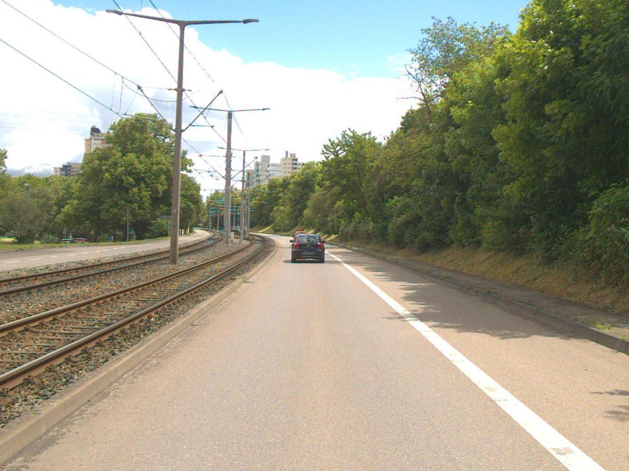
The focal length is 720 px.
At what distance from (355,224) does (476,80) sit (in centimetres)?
4555

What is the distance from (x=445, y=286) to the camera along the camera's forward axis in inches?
870

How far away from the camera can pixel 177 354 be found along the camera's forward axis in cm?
915

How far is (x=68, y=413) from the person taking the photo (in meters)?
6.02

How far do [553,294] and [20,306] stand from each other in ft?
38.9

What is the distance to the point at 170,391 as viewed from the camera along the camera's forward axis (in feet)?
22.8

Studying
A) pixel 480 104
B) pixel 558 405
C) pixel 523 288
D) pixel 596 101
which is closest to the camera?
pixel 558 405

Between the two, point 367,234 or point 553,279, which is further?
point 367,234

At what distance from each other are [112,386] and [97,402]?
78cm

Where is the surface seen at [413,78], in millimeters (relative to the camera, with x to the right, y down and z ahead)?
(5870, -8859, 42600)

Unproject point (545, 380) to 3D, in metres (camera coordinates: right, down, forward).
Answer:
(2.47, 1.48, 7.65)

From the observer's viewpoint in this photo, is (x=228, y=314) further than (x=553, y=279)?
No

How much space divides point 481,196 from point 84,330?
67.3ft

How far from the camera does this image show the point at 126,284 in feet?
67.5

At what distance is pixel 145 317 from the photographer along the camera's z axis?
13.5m

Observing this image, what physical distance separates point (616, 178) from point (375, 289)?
696 cm

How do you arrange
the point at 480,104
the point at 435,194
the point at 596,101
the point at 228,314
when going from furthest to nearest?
1. the point at 435,194
2. the point at 480,104
3. the point at 596,101
4. the point at 228,314

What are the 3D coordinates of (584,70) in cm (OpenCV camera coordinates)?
(572, -333, 1510)

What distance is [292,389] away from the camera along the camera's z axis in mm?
7206

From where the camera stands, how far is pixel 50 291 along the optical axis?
18.4m

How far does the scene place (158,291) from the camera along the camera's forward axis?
19.8 m

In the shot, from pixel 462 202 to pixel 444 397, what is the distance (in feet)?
91.3

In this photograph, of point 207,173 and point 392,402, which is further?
point 207,173
